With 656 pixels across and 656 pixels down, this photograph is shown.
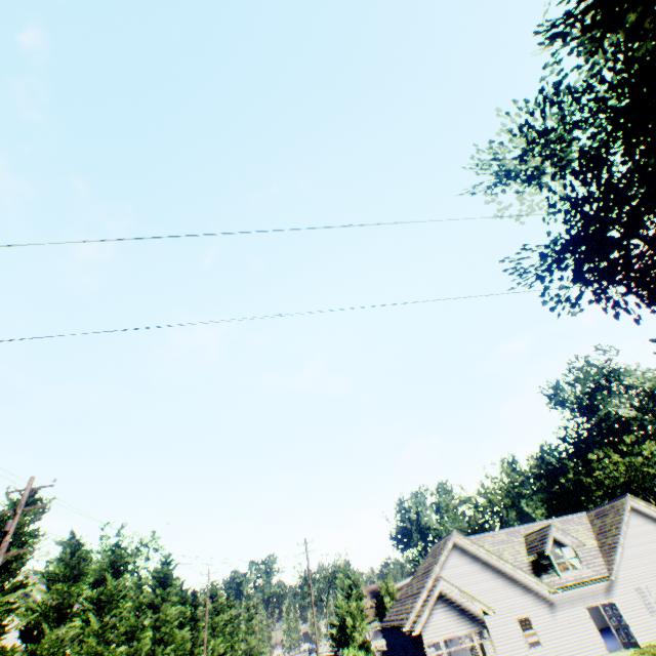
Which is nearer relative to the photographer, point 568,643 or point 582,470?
point 568,643

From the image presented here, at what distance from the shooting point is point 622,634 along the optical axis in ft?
67.9

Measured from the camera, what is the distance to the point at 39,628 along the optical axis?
17.6 m

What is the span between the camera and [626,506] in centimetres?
2570

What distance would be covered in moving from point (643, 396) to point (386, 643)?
78163 mm

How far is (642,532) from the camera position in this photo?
2498 cm

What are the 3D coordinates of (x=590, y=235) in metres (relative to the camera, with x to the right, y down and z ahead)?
(5.08, -1.79, 6.33)

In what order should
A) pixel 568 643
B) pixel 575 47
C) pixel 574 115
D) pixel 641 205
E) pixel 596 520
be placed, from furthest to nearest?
pixel 596 520
pixel 568 643
pixel 574 115
pixel 575 47
pixel 641 205

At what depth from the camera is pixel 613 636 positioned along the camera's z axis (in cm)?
2456

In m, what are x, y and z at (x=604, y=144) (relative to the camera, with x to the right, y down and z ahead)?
(5.79, -3.85, 6.87)

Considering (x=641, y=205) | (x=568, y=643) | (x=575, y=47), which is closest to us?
(x=641, y=205)

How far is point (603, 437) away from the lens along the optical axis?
66.7 metres

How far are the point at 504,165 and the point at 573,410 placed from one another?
8422 cm

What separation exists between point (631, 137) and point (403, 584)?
72.8 metres

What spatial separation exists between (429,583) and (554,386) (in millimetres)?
72190

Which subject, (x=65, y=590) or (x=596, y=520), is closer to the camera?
(x=65, y=590)

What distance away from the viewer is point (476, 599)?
20578 millimetres

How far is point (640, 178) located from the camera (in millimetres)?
6754

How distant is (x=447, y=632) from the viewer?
1994cm

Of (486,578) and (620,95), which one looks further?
(486,578)

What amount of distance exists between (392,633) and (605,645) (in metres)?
13.7

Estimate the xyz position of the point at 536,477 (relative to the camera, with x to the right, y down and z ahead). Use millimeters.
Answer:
(47258, 33789, 74312)

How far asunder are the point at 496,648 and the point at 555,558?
48.6ft
